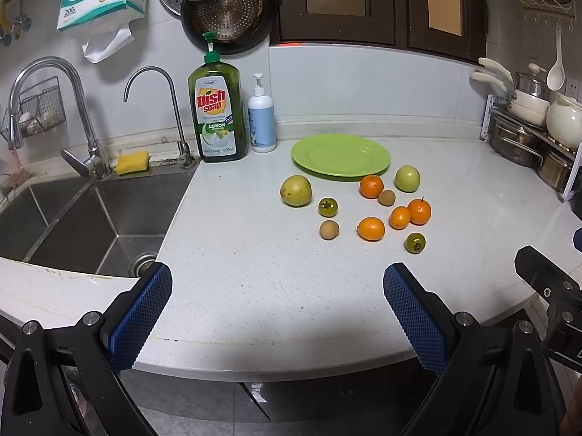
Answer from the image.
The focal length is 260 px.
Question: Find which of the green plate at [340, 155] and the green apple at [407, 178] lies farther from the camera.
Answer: I think the green plate.

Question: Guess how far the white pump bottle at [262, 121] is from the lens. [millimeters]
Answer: I'd estimate 566mm.

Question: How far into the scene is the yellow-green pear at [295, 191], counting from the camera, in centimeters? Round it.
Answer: Looks like 39cm.

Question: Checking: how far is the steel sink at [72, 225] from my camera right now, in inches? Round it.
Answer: Its depth is about 19in.

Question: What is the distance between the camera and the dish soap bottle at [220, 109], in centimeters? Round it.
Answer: Close to 51cm.

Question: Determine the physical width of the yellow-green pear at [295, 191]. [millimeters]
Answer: The yellow-green pear at [295, 191]: about 51mm.

